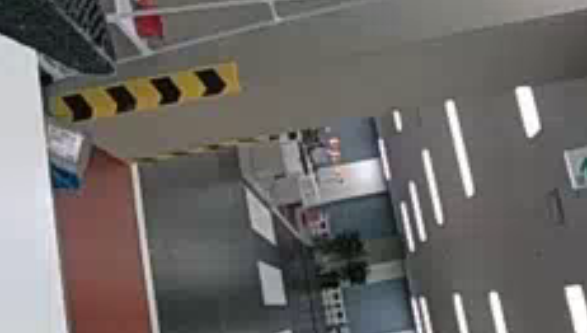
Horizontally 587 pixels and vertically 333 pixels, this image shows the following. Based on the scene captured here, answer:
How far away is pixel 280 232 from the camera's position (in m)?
9.734

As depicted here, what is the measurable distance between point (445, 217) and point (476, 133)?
8.625ft

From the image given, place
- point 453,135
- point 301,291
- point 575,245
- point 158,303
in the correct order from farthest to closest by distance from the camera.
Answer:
point 301,291, point 453,135, point 575,245, point 158,303

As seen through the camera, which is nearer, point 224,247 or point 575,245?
point 575,245

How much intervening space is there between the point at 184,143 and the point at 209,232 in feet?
6.424

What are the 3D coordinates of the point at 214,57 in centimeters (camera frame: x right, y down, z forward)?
(-31.8, -44.5, 236.2)

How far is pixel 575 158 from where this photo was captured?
2981 millimetres

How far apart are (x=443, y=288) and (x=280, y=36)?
804.6 cm

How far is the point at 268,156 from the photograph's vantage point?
7194 mm

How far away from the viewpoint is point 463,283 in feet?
25.453

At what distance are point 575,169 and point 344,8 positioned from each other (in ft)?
5.386

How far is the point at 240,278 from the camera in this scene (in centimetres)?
557.2

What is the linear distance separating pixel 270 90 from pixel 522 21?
108.8 centimetres

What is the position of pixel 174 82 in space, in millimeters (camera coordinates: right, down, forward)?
(-487, -341, 2367)

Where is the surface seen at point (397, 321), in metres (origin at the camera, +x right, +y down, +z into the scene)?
(2.444, 3.629, 12.502)

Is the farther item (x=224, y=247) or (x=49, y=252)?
(x=224, y=247)

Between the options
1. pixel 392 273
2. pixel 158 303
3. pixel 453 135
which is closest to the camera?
pixel 158 303

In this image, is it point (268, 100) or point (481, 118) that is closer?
point (268, 100)

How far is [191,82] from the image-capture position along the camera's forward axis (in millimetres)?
2367

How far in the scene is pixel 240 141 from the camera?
3036mm

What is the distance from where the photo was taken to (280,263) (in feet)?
29.232

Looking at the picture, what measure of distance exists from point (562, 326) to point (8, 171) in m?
4.546

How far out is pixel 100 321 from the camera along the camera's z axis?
244.1 centimetres
